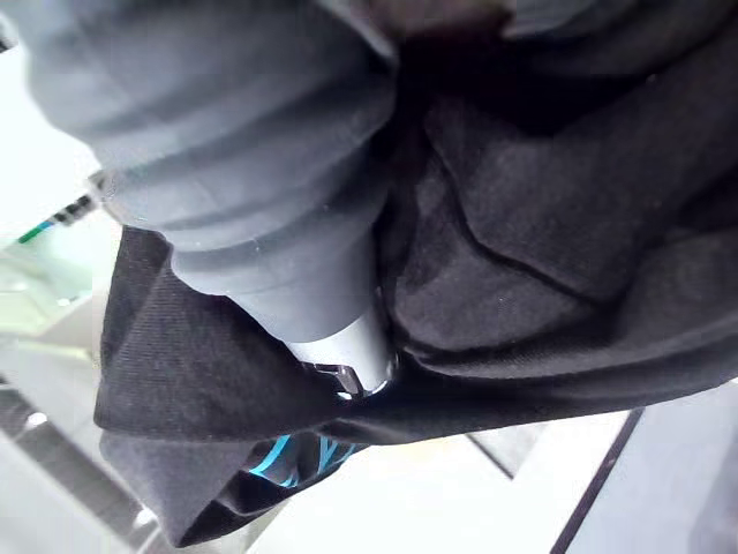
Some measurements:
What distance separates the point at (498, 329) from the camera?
7.1 centimetres
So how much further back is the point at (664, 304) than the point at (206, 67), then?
2.1 centimetres
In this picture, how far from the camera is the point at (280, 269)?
5.9 centimetres
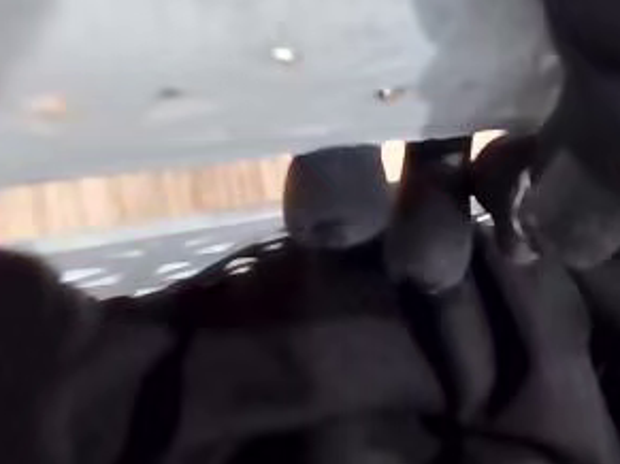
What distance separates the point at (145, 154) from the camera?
8.5 centimetres
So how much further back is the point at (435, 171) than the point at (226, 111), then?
3.1 centimetres
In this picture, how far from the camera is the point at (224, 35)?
7.1 centimetres
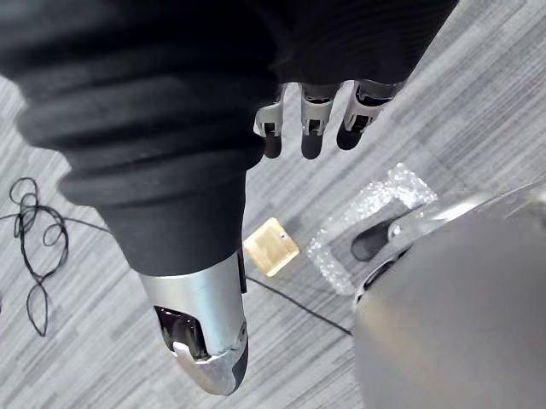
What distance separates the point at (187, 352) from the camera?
7.0 centimetres
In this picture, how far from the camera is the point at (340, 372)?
56.7 centimetres
